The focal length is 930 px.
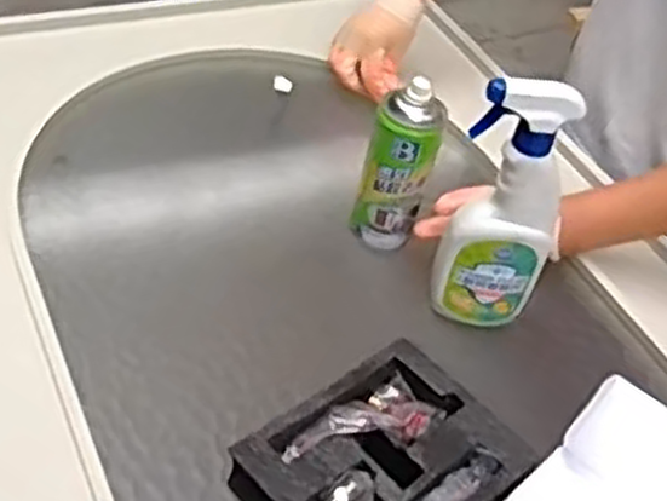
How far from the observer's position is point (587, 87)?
44.24 inches

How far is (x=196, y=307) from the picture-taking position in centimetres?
85.3

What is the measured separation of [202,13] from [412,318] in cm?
51.8

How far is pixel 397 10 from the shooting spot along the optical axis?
1.087 m

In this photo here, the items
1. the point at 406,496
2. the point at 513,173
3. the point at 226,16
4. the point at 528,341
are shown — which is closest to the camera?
the point at 406,496

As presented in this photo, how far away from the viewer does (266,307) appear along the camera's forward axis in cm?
86.3

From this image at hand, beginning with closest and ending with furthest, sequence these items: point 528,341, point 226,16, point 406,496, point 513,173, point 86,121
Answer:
point 406,496
point 513,173
point 528,341
point 86,121
point 226,16

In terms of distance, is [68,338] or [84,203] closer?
[68,338]

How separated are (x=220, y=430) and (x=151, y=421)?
5.7 centimetres

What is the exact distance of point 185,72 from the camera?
1099 millimetres

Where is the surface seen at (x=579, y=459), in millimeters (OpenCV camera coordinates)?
(196, 167, 768)

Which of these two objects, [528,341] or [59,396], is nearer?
[59,396]

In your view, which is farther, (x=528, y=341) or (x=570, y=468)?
(x=528, y=341)

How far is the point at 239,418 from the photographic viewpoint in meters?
0.779

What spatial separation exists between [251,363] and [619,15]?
0.585m

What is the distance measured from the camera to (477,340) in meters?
0.880

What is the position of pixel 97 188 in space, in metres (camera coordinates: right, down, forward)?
(-0.245, -0.065, 0.956)

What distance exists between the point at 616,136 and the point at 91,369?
2.195 feet

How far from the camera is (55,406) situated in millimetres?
762

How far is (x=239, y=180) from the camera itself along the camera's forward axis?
38.84 inches

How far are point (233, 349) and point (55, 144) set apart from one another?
0.335 metres

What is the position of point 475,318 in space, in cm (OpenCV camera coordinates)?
(13.2, 6.4, 88.7)

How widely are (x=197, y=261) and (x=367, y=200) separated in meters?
0.177
